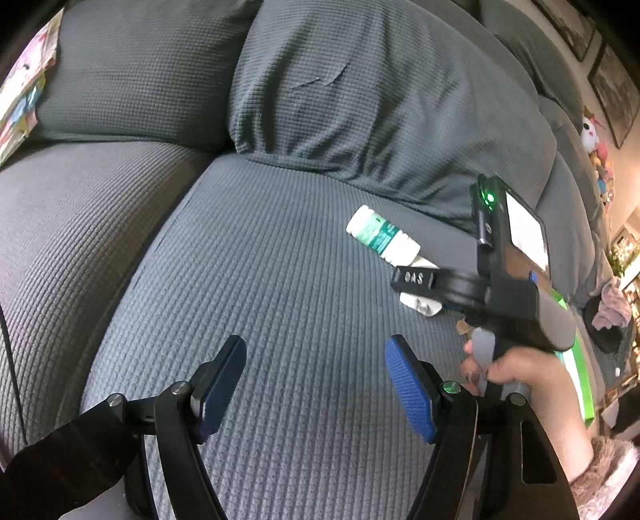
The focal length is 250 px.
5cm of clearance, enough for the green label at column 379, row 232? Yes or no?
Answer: yes
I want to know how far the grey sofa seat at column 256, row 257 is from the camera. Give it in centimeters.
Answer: 22.8cm
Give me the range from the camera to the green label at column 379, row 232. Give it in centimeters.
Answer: 26.2cm
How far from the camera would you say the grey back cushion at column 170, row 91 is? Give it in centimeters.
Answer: 23.4cm
